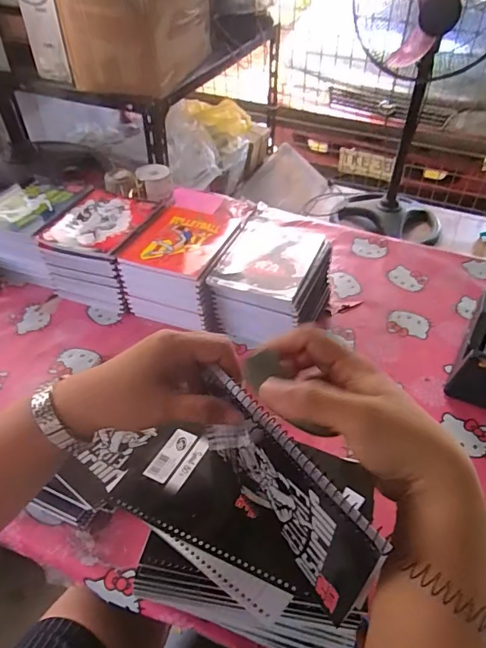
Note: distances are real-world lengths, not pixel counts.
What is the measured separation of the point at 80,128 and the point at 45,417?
1484 mm

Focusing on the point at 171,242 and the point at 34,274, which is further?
the point at 34,274

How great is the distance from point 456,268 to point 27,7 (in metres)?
1.094

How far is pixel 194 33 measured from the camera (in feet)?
4.347

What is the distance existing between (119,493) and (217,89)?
1.894 m

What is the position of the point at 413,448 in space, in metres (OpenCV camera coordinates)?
(0.097, 0.073, 0.238)

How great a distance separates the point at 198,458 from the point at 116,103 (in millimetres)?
1040

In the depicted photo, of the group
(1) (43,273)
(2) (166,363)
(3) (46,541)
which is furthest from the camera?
(1) (43,273)

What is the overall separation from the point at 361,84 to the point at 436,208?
2.731ft

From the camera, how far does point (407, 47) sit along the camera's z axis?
1.406 m

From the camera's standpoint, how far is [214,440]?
17.53 inches

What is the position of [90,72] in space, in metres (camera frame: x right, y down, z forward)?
(-0.351, -0.547, 1.216)

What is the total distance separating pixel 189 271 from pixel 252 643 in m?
0.556

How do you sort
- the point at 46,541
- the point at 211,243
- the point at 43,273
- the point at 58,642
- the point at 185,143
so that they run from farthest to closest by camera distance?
1. the point at 185,143
2. the point at 43,273
3. the point at 211,243
4. the point at 46,541
5. the point at 58,642

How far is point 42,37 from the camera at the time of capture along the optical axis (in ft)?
4.055

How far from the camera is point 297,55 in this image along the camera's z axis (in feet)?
6.975

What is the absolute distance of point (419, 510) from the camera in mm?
236

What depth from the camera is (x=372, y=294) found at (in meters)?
0.911

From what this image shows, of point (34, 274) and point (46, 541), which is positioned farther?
point (34, 274)

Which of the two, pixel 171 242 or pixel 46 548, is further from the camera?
pixel 171 242

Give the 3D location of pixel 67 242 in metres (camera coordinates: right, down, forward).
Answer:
(-0.313, -0.125, 0.863)

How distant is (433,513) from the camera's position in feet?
0.758

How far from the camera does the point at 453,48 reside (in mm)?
1509
